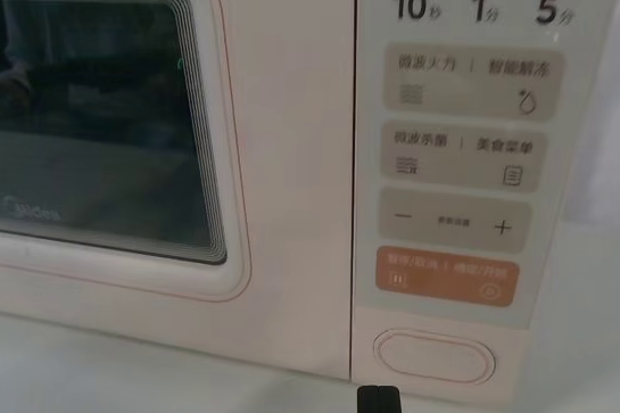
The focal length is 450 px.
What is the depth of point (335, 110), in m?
0.17
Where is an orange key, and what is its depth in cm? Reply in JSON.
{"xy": [447, 277], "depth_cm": 18.9}
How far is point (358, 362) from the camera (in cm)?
22.6
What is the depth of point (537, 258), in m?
0.18
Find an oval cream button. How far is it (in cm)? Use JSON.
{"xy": [437, 358], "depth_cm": 21.3}
